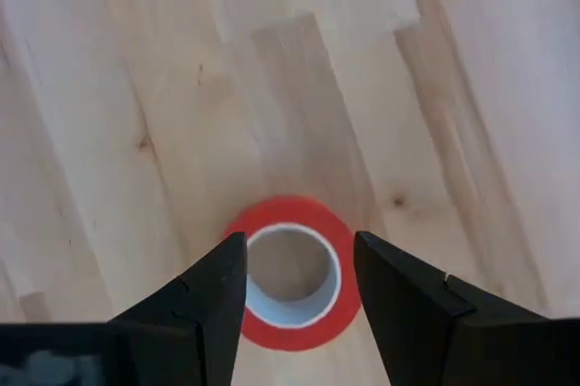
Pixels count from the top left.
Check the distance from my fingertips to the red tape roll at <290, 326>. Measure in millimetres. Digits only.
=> 46
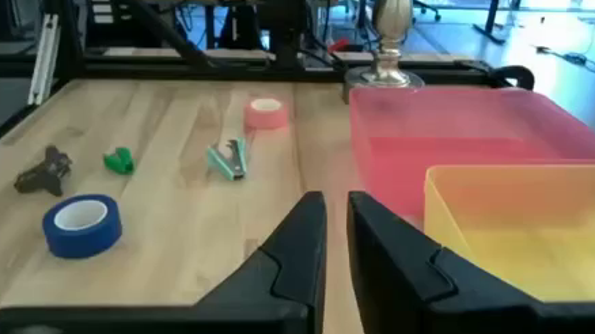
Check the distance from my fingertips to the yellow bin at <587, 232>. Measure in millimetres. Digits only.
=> 413
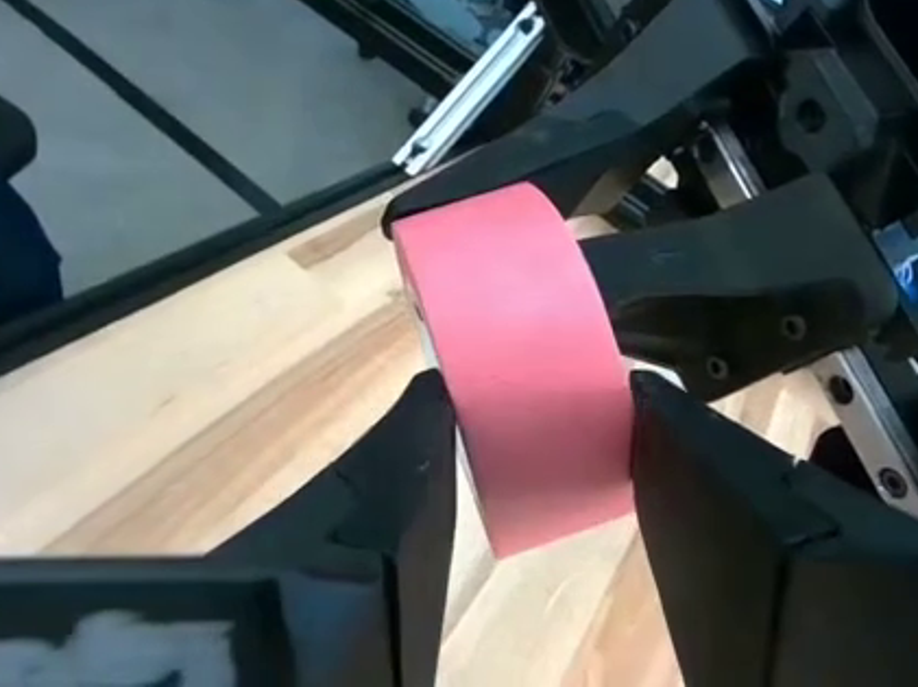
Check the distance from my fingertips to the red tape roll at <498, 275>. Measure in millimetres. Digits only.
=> 23
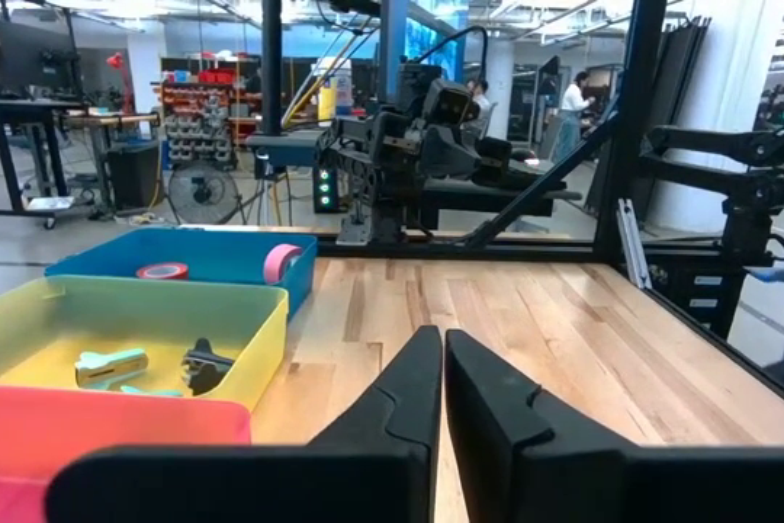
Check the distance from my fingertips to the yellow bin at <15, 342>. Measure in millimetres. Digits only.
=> 399
